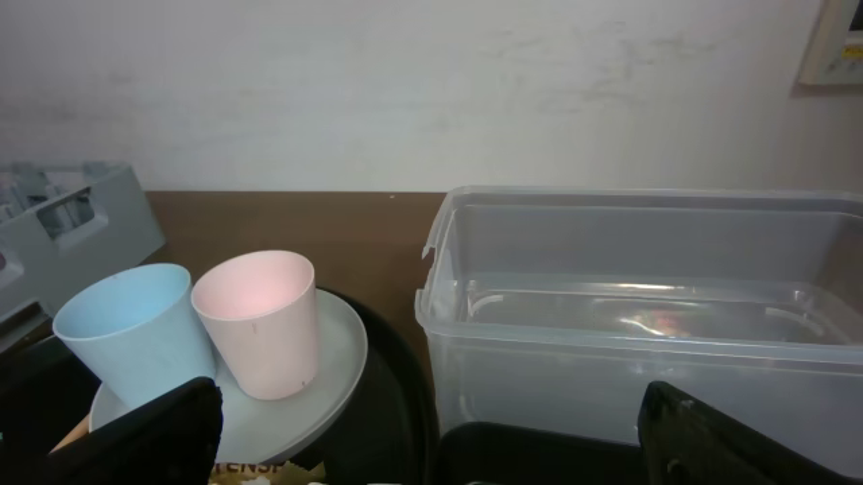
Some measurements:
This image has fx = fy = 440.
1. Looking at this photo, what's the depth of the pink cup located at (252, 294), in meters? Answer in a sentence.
Seen from the camera, the pink cup located at (252, 294) lies at a depth of 0.287 m.
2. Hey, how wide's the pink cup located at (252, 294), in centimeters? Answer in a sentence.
The pink cup located at (252, 294) measures 6.1 cm across.
